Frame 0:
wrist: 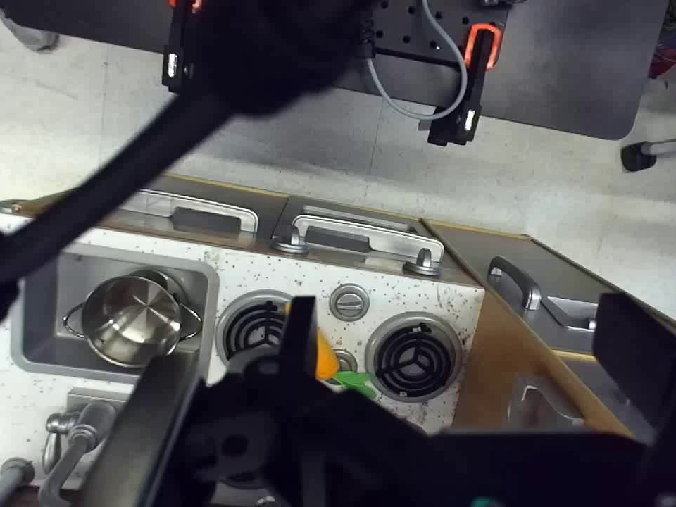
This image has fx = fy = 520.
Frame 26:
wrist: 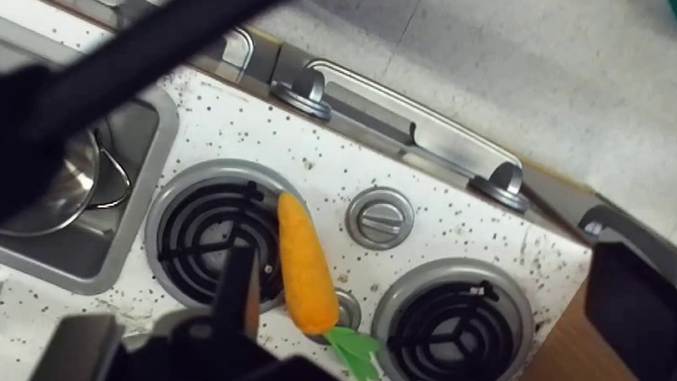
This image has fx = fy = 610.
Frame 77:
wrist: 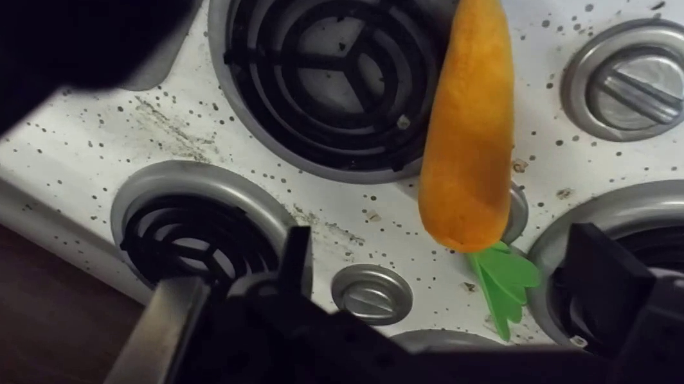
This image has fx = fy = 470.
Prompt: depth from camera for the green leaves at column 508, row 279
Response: That's 8.9 inches.

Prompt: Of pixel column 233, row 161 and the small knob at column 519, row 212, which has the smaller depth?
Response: Going with the small knob at column 519, row 212.

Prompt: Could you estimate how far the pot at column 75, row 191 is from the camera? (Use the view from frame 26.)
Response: Its depth is about 18.6 inches.

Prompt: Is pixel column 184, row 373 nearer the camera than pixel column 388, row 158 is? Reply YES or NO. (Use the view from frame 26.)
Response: YES

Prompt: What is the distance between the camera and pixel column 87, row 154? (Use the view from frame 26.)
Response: It's about 18.2 inches away.

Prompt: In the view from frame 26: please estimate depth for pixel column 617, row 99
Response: That's 40.7 inches.

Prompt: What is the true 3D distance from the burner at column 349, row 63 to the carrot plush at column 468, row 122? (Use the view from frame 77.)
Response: That's roughly 3.0 inches.

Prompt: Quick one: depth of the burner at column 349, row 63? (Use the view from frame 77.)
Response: About 8.5 inches from the camera.

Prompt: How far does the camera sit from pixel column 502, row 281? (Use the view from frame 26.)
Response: Pixel column 502, row 281 sits about 19.2 inches away.

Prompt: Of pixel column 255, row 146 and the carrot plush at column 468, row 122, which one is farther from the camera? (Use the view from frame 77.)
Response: Pixel column 255, row 146 is farther.

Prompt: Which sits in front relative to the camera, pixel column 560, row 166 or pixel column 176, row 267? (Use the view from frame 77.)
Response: Pixel column 560, row 166, I think.

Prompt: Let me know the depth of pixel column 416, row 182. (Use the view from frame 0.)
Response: Roughly 47.6 inches.

